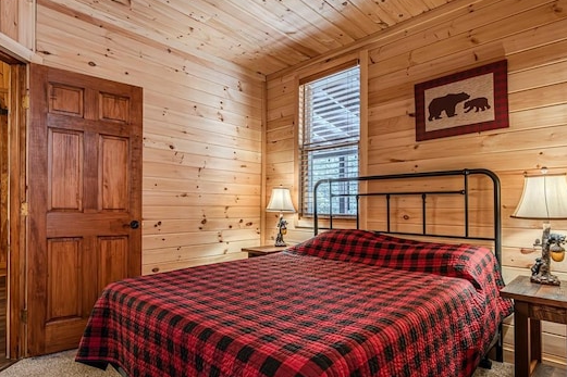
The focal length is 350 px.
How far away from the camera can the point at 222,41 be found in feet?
10.9

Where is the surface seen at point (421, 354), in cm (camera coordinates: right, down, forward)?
(53, 64, 137)

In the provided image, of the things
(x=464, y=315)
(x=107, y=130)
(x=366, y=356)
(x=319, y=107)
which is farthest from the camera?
(x=319, y=107)

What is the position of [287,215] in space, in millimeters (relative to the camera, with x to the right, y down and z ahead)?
(38, 302, 3853)

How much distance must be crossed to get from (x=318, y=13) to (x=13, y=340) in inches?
132

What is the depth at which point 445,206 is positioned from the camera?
9.09 ft

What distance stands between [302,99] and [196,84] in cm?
113

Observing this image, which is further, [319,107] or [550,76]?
[319,107]

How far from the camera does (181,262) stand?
3273mm

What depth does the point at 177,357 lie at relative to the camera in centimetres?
127

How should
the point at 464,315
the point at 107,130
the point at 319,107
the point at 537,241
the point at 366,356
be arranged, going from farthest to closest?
the point at 319,107 > the point at 107,130 > the point at 537,241 > the point at 464,315 > the point at 366,356

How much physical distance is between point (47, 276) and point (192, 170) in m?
1.53

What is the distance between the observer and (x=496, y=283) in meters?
2.30

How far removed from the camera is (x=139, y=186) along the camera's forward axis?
2.89 m

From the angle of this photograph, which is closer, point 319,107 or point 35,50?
point 35,50

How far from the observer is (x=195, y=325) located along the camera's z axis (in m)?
1.27

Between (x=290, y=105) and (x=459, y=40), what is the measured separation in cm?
171

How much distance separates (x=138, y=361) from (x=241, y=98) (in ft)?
9.89

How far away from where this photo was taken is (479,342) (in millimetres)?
1844

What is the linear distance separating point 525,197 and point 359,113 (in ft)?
5.14

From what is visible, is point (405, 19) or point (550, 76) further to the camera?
point (405, 19)

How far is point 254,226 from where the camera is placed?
13.2 feet

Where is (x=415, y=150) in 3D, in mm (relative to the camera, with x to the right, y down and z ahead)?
(1067, -309, 2952)
